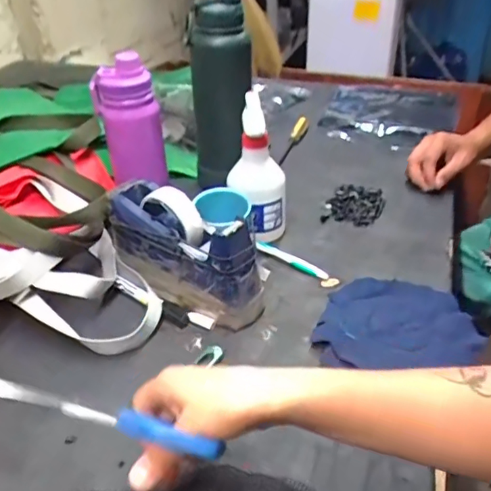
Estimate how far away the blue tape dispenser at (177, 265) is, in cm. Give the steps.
Edges: (108, 227), (263, 287)
True size ≈ 19.5 cm
Size in the image = √((263 − 108)² + (287 − 227)²) = 166 px
Focal length ≈ 520 px
Distance = focal length × true size / size in the image = 520 × 19.5 / 166 = 61.1 cm
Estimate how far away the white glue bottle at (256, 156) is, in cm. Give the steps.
Edges: (243, 110), (283, 234)
True size ≈ 17.3 cm
Size in the image = √((283 − 243)² + (234 − 110)²) = 130 px
Distance = focal length × true size / size in the image = 520 × 17.3 / 130 = 69.2 cm
